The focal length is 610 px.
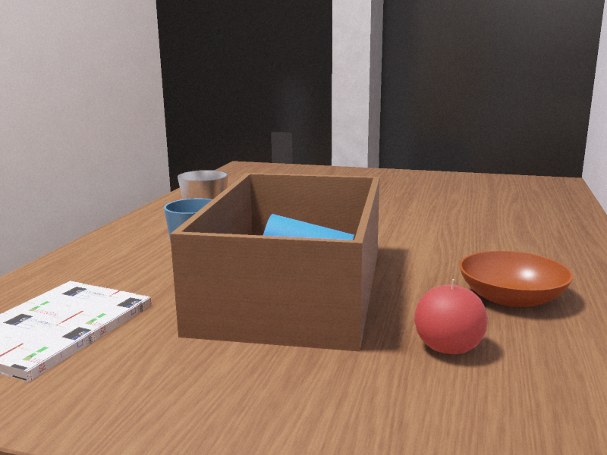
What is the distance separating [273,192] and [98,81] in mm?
664

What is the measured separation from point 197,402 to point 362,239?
22.2 cm

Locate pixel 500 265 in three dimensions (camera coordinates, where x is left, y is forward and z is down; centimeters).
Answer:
(-26.2, 81.3, 5.0)

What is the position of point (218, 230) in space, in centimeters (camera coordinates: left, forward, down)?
(10.7, 77.1, 0.3)

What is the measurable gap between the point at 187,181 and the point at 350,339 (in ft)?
1.543

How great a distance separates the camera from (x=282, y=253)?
620mm

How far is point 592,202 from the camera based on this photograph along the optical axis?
1.188 metres

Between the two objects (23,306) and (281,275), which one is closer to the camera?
(281,275)

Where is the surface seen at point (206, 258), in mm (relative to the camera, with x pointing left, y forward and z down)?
(101, 637, 33)

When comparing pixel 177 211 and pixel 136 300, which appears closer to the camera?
pixel 136 300

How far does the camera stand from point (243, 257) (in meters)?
0.629

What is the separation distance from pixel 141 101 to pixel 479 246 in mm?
962

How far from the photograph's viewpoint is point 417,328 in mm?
628

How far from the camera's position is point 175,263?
0.645m

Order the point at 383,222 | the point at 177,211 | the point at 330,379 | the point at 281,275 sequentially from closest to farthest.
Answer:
the point at 330,379 → the point at 281,275 → the point at 177,211 → the point at 383,222

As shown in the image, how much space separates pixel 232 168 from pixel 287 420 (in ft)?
3.489

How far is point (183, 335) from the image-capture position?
2.198 ft

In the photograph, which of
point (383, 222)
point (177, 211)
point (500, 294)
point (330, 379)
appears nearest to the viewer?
point (330, 379)

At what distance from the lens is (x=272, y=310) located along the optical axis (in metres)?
0.642

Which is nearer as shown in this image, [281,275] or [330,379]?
[330,379]

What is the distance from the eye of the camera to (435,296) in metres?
0.616

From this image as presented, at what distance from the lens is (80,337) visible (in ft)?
2.123

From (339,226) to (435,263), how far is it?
0.492 ft
